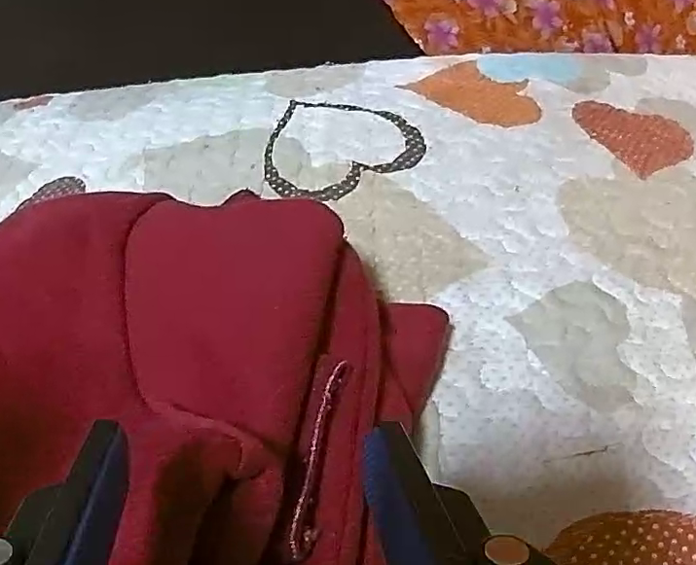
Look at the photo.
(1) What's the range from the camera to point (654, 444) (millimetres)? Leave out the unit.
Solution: 219
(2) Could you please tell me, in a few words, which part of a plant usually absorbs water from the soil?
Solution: The roots
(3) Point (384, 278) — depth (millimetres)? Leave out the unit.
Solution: 291
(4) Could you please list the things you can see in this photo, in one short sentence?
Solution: I can see a folded dark red piece of clothing or fabric, a white heart-patterned cover, some orange floral fabric, a dark area at the top and two gripper jaws.
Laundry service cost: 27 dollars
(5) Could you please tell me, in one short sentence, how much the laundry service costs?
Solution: The laundry service costs 27 dollars.
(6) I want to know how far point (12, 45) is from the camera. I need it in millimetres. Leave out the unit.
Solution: 496
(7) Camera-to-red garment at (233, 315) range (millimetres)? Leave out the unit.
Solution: 197
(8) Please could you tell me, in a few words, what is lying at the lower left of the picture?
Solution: Folded dark red fabric, likely clothing
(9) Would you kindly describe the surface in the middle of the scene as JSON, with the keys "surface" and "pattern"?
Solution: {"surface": "white quilted cover", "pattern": "hearts in several colours"}
